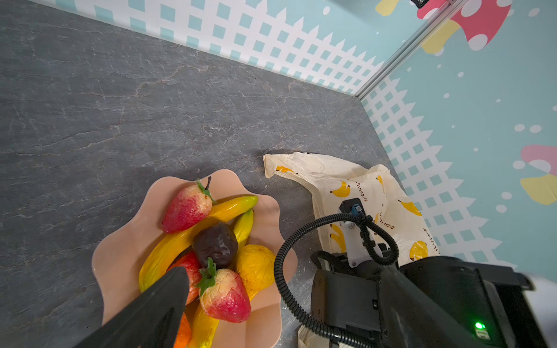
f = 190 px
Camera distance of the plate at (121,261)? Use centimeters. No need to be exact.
I'd estimate 23 cm.

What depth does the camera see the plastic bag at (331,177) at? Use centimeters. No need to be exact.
I'd estimate 45 cm.

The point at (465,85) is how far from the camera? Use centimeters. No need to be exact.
Estimated at 62 cm.

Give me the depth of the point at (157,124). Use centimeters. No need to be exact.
Depth: 37 cm.

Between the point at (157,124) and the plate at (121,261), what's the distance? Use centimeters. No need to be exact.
Looks like 24 cm.

